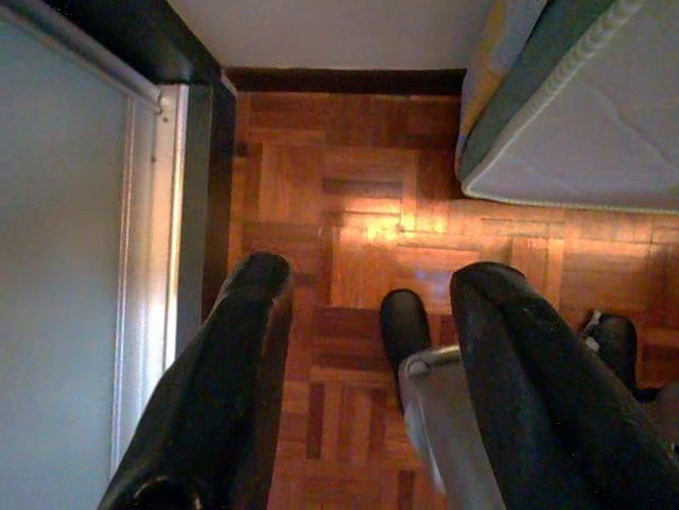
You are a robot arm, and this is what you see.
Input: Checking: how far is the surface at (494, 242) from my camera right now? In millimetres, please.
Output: The surface at (494, 242) has a depth from the camera of 649 millimetres.
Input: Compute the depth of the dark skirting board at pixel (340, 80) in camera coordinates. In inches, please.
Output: The z-distance from the camera to the dark skirting board at pixel (340, 80) is 25.0 inches.
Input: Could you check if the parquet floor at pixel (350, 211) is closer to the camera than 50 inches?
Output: Yes
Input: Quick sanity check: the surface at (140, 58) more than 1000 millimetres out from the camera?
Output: No
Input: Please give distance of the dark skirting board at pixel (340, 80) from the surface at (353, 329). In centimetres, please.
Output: The dark skirting board at pixel (340, 80) and the surface at (353, 329) sit about 38.1 centimetres from each other.
